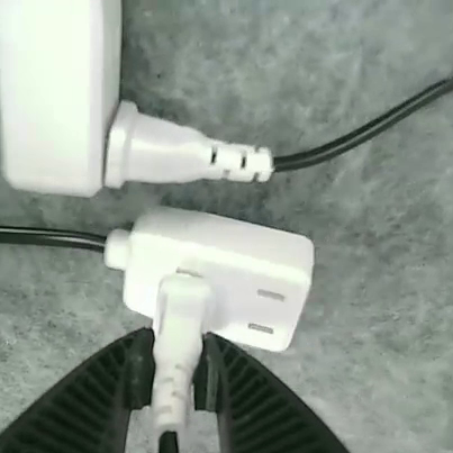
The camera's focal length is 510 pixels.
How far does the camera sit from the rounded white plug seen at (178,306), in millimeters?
128
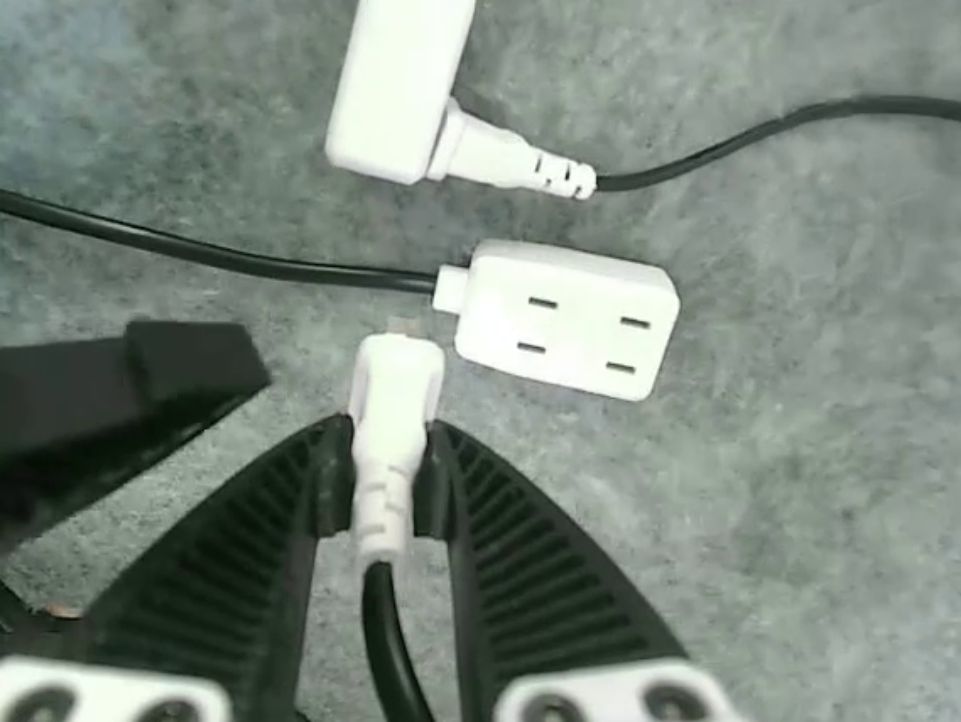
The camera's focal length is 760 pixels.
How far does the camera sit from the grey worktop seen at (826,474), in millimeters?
220
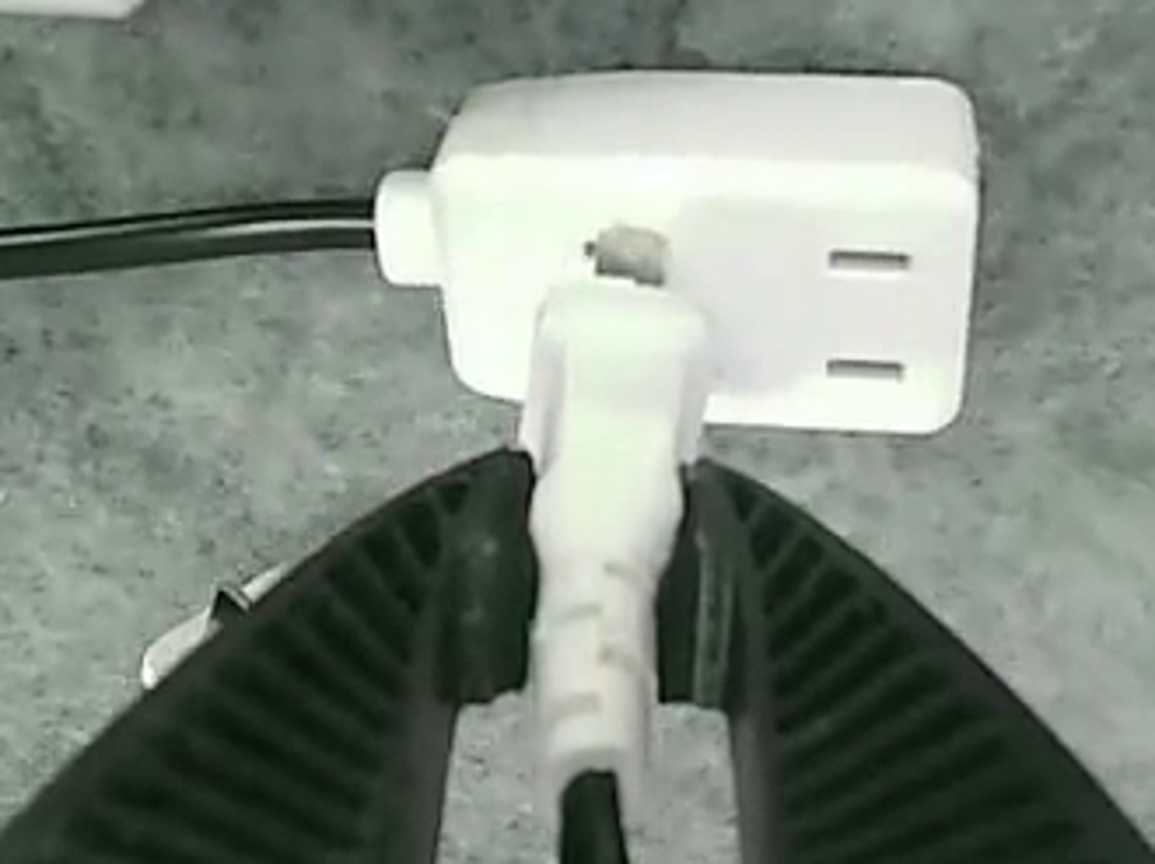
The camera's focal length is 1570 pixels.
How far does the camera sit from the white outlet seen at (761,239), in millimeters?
139
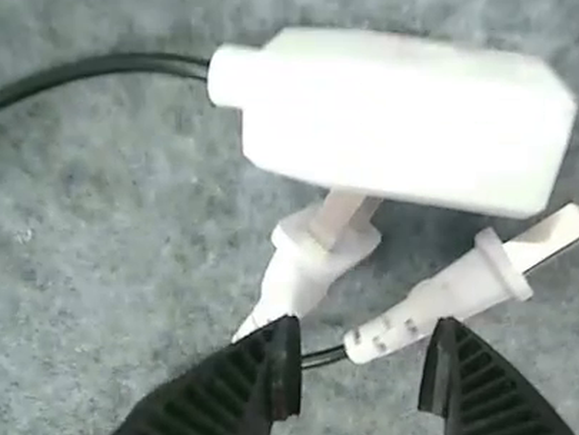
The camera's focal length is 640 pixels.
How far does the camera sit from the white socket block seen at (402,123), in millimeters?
98
